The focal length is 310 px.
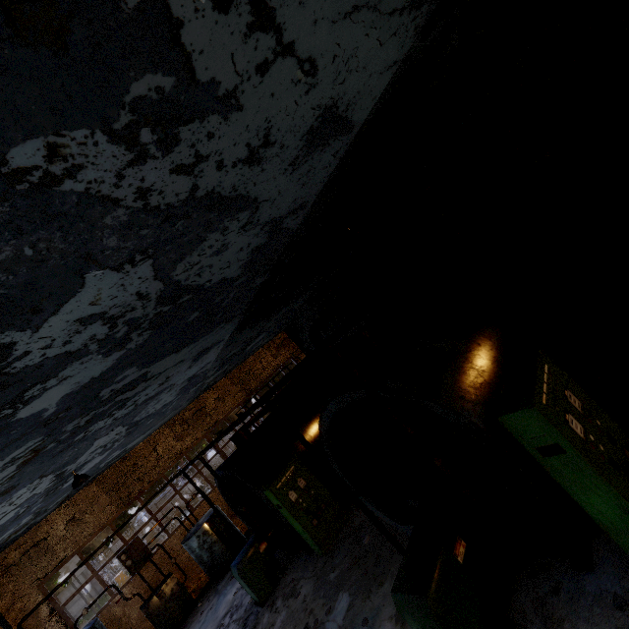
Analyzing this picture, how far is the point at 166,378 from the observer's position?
9633 millimetres

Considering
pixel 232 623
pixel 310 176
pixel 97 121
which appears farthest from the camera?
pixel 232 623

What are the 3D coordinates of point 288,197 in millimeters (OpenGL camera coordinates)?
(-479, 2160, -5785)

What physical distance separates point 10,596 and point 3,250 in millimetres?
16390

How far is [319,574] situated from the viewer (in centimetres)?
844

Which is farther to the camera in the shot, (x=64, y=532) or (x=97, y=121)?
(x=64, y=532)

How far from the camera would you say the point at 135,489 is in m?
14.8

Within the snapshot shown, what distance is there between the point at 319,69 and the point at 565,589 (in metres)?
7.27

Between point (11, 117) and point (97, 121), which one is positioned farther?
point (97, 121)

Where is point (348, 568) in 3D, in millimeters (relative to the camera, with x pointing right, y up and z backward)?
(836, -6267, -7758)

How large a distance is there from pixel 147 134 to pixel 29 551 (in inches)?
682

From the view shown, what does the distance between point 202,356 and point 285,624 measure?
25.1 feet

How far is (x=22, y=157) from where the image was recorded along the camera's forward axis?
2.14m

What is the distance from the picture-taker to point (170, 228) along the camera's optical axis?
3949 mm

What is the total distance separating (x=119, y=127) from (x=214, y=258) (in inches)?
123

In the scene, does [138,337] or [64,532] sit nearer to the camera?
[138,337]

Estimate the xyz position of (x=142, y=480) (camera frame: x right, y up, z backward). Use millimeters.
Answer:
(-8231, -7948, -15094)

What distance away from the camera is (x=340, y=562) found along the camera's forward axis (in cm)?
818

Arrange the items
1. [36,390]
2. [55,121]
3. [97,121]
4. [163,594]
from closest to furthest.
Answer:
[55,121], [97,121], [36,390], [163,594]

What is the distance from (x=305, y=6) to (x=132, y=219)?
103 inches

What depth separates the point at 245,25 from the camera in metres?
2.57

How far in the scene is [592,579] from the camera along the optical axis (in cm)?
403

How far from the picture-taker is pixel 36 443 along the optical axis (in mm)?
6199
